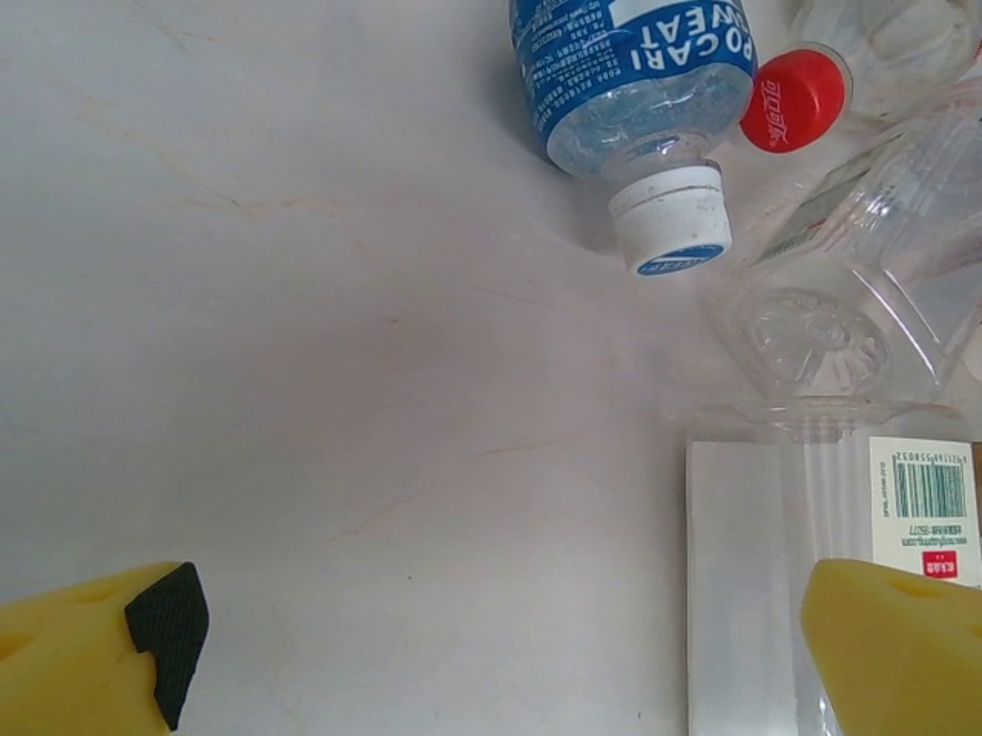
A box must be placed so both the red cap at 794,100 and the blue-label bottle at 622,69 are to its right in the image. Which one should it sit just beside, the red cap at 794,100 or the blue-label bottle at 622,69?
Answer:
The blue-label bottle.
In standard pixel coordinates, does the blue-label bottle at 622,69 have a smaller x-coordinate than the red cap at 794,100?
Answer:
Yes.
